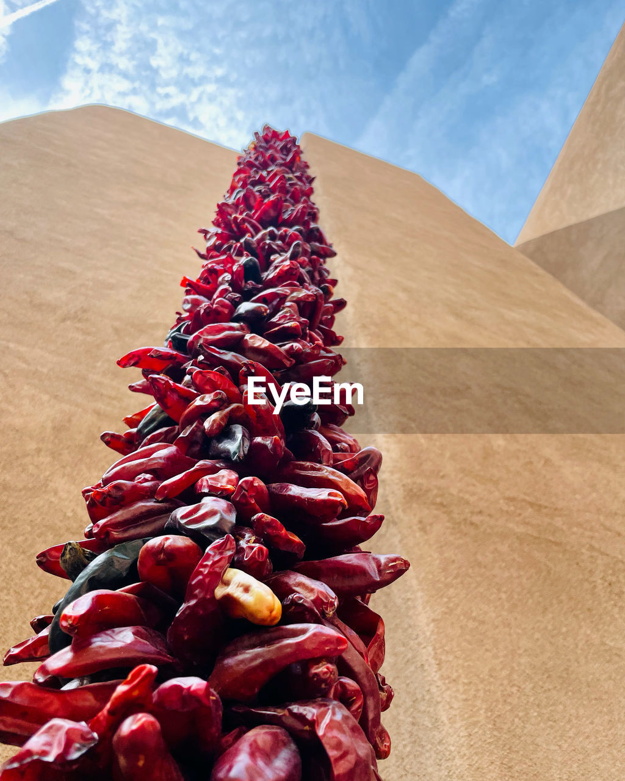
- Looking at this photo, what's the depth of point x=180, y=547 (centimeters)?
- 51.3 cm.
- What's farther from the viewpoint: point x=115, y=641 or point x=134, y=510?
- Point x=134, y=510.
- How far is the dried red chili pepper at x=106, y=653 to point x=180, y=547 (centimeters)?
- 9.0 cm.
- Give the depth of the dried red chili pepper at x=106, y=653 relative to the camera. Use centimeters.
- 46.1 cm.
- Now find how far point x=158, y=588 is from point x=115, y=641. Use centimeters.
- 6.4 cm.
- How far is point x=158, y=588 from me, looking through this camera (centimeters)?
- 52.6 cm.
